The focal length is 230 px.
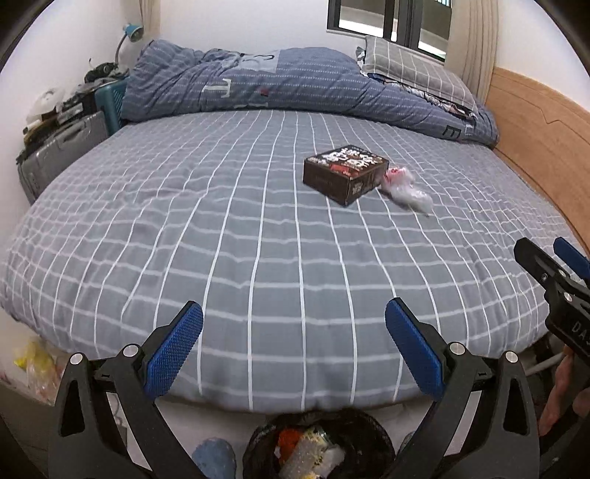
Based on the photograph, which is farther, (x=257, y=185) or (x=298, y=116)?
(x=298, y=116)

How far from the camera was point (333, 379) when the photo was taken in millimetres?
176

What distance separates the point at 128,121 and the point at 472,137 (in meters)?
1.754

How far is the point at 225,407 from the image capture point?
0.172 m

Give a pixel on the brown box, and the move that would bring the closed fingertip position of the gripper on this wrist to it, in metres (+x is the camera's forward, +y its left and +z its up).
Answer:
(345,173), offset (0.182, -0.076, 0.134)

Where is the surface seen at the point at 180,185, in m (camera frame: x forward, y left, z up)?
(0.357, 0.198, 0.101)

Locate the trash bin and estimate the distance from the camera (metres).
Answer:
(365, 429), 0.317 metres

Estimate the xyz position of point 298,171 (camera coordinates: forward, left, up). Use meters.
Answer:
(0.412, -0.012, 0.134)

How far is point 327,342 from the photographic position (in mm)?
188

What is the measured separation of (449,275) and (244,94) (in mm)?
917

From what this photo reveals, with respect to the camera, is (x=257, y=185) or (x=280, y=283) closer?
(x=280, y=283)

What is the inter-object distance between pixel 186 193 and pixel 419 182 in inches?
18.15

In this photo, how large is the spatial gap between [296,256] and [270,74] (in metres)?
0.824

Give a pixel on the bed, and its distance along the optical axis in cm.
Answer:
(184, 240), 25.1 cm

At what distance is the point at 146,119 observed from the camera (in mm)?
761

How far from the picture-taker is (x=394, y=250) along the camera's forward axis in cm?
27.4

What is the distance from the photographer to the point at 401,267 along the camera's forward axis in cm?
24.6

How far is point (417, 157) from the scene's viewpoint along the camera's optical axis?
22.17 inches

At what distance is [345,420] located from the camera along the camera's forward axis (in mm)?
355

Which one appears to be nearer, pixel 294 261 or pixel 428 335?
pixel 428 335
